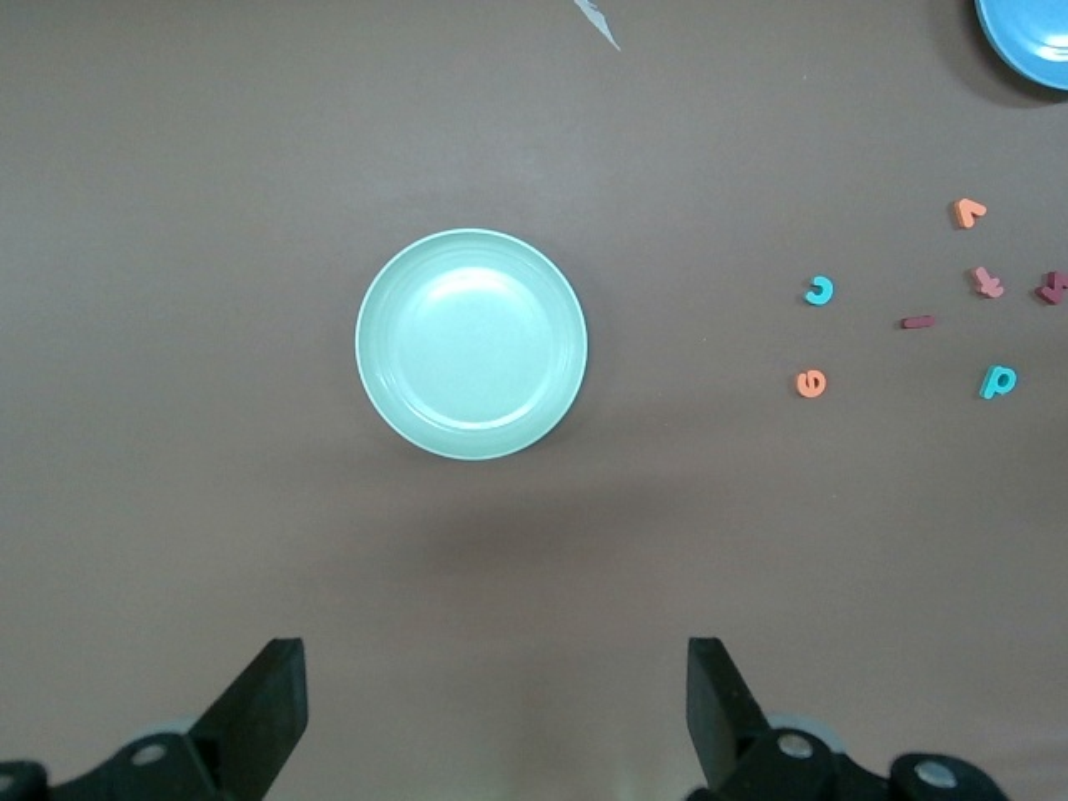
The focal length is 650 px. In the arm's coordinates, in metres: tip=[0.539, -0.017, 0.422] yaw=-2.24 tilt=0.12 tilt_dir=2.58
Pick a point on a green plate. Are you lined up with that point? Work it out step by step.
Green plate: pixel (469, 324)
Going straight down, the gripper lands at: (520, 378)
Gap right in the picture ~ -0.043 m
Gap up in the picture ~ 0.048 m
Picture right, in the arm's axes = (cos(yaw), sin(yaw)) = (cos(-2.24), sin(-2.24)) = (-0.620, -0.784)
Picture up, in the arm's axes = (-sin(yaw), cos(yaw)) = (0.784, -0.620)
Move = gap right * picture right + gap up * picture up = -0.043 * (-0.620, -0.784) + 0.048 * (0.784, -0.620) = (0.064, 0.004) m
New position = tip + move = (0.539, -0.017) + (0.064, 0.004) = (0.603, -0.013) m
Distance to move = sqrt(0.064**2 + 0.004**2) = 0.064 m
Lined up (within 0.02 m)? 0.064 >= 0.02, so no
